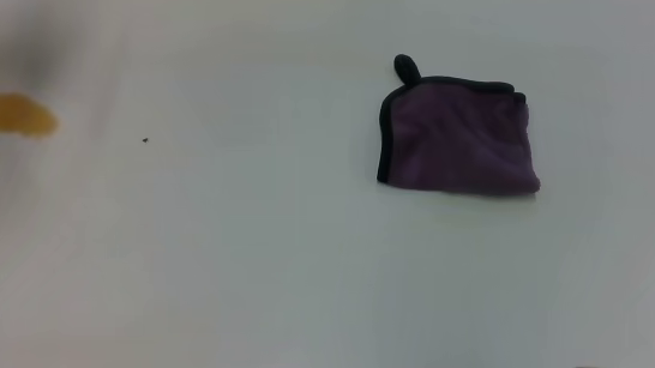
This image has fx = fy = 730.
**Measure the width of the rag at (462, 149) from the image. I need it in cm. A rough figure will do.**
roughly 12 cm

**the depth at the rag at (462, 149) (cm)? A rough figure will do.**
The rag at (462, 149) sits about 58 cm away.

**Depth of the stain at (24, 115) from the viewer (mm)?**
Estimated at 591 mm.

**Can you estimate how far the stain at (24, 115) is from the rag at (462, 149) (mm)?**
Around 352 mm, point to point.

